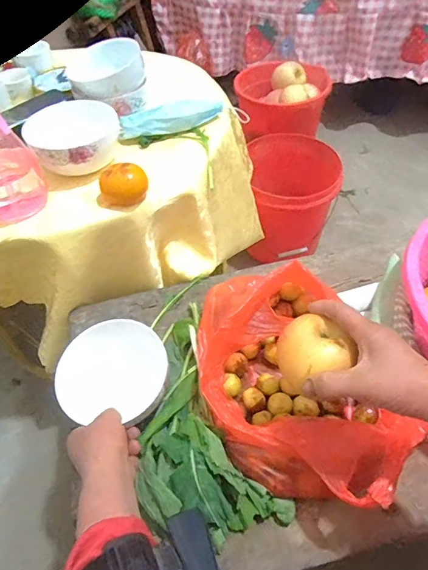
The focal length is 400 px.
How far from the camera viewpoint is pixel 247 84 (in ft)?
4.146

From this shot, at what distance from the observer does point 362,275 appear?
2.023 ft

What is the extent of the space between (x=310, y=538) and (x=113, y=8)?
1.379m

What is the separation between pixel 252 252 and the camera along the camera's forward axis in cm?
105.3

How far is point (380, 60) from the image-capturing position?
126.5cm

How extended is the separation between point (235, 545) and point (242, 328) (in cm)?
22.2

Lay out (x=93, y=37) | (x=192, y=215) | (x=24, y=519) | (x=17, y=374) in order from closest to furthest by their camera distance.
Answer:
(x=192, y=215), (x=24, y=519), (x=17, y=374), (x=93, y=37)

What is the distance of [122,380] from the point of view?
46.5 centimetres

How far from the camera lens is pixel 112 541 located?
289mm

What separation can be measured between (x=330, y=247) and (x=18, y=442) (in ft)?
2.873

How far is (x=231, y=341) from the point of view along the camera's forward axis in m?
0.458

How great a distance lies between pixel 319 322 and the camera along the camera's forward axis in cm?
38.9

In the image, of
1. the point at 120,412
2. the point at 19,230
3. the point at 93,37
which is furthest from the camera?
the point at 93,37

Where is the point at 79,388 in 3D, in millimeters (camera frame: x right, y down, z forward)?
(-151, 116, 456)

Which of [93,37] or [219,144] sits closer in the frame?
[219,144]

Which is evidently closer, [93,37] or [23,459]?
[23,459]

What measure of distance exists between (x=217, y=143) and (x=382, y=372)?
0.441 meters

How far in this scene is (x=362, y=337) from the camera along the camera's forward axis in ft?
1.138

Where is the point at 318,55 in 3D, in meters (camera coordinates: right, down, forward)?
(0.336, -0.741, 1.305)

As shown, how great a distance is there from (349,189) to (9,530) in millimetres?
1174

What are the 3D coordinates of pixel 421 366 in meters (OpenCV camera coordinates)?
(0.163, 0.064, 0.318)

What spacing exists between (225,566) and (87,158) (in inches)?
19.80

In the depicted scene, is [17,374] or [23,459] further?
[17,374]
